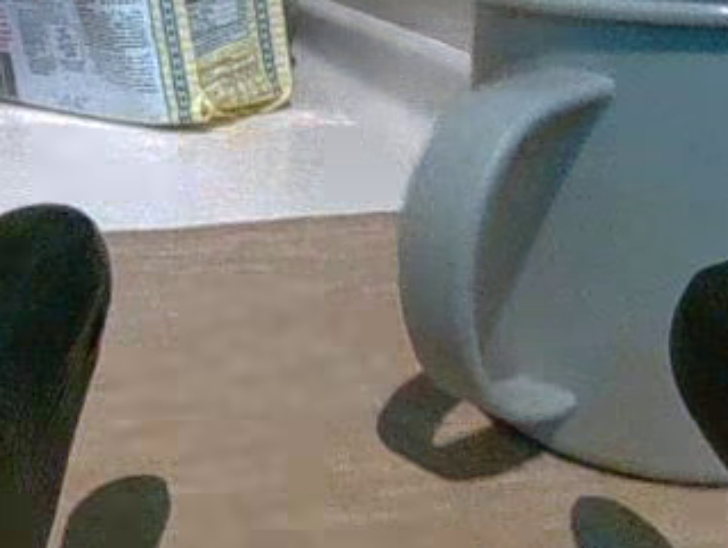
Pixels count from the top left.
Prompt: From where this photo was taken, how far away is pixel [21, 453]? I need it in cm. Reply in plain English.
Response: The camera is 7.3 centimetres from pixel [21, 453].

Prompt: Measure how far pixel [585, 441] and pixel [21, 453] are from each other. I need it in cm. Reply in plain English.
Response: About 11.0 centimetres apart.

Prompt: Estimate the distance from the camera to pixel [585, 441]. I need it in cm. Reply in plain English.
Response: Depth: 16.1 centimetres.

Prompt: Who's farther from the camera here, pixel [197, 10] or pixel [537, 537]? Reply in plain English.
Response: Pixel [197, 10] is further.

Prompt: closer one? pixel [528, 494] / pixel [409, 46]
Reply in plain English.
Response: The nearer one is pixel [528, 494].

Prompt: Does pixel [265, 430] fall at a range of less than 7 centimetres from the camera?
Response: no

